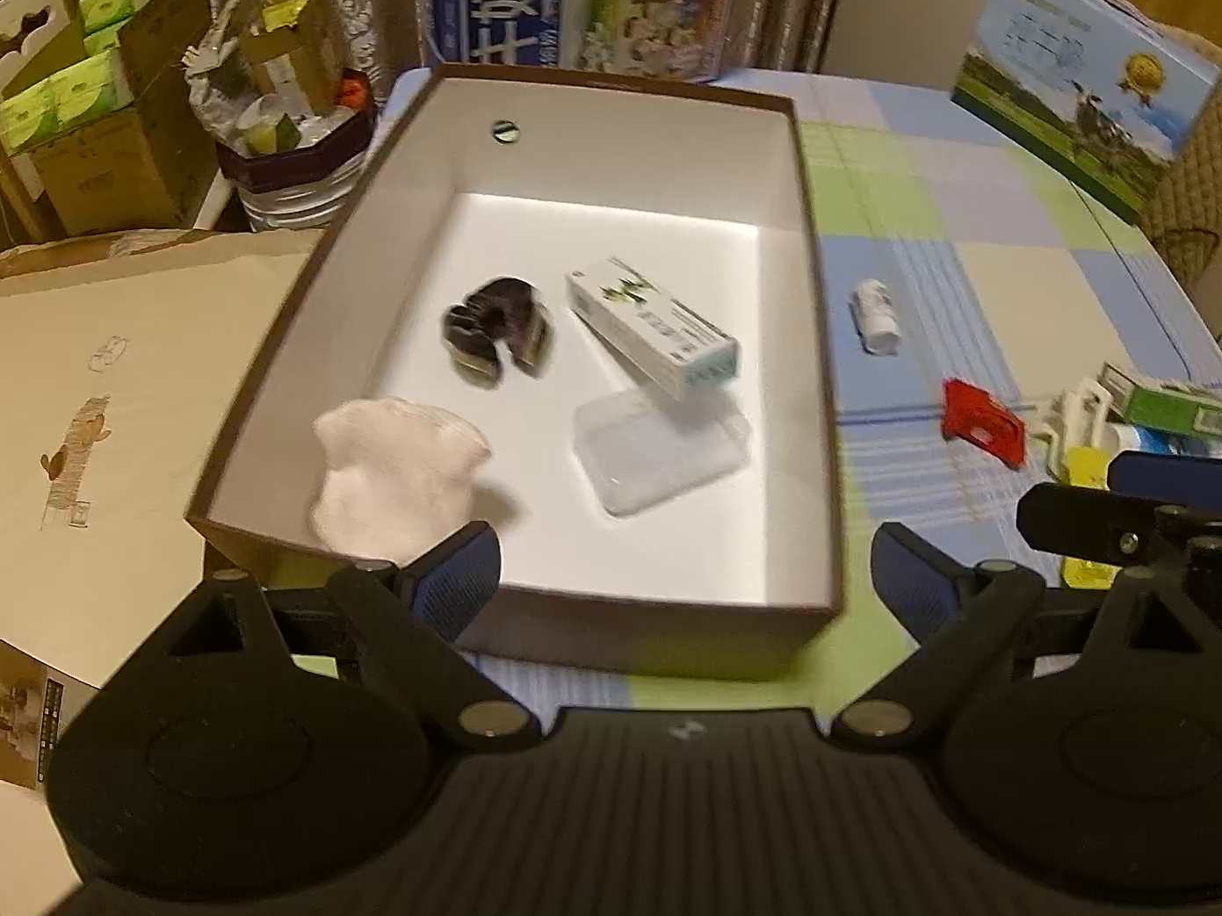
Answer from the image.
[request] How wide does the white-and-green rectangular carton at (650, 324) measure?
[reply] 4.4 cm
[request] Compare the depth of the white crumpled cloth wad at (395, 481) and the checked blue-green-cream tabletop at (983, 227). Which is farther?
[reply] the checked blue-green-cream tabletop
